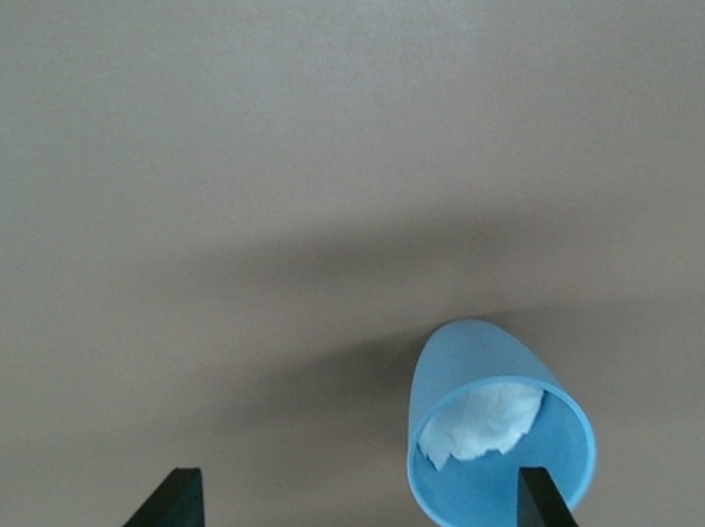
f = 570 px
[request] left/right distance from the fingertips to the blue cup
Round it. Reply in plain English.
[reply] 2 in to the right, approximately.
